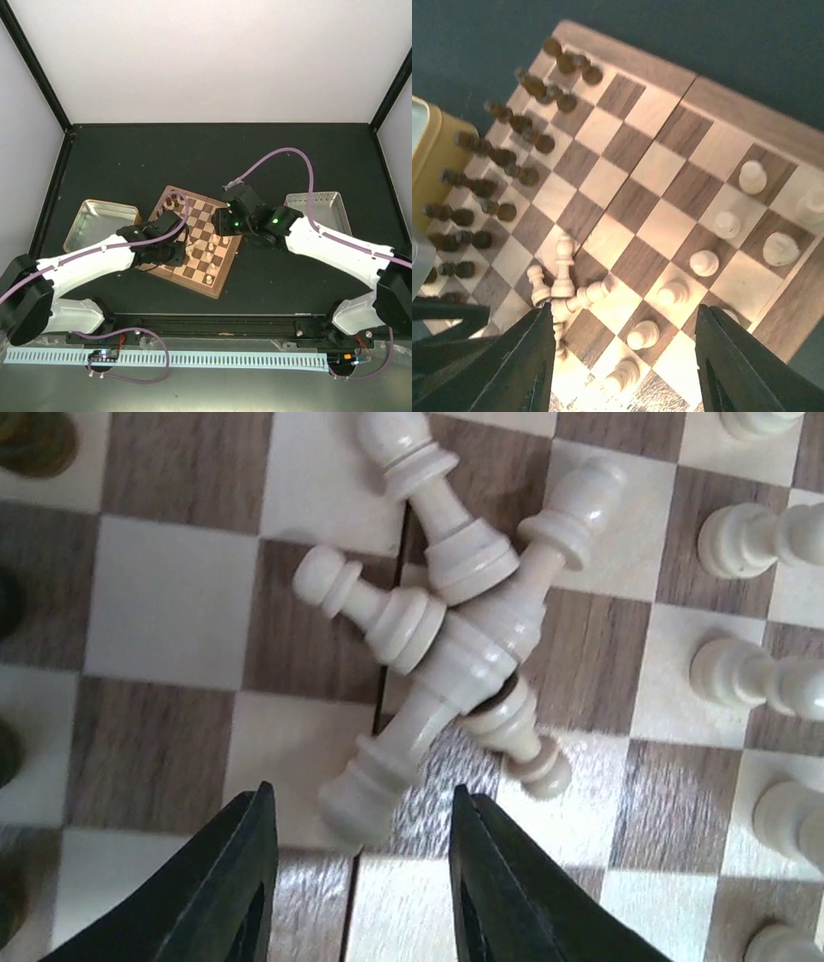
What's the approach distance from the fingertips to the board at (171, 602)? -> It's 2.8 centimetres.
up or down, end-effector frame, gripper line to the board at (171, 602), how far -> 2.8 centimetres up.
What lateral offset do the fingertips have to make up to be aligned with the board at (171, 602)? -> Something like 3.8 centimetres left.
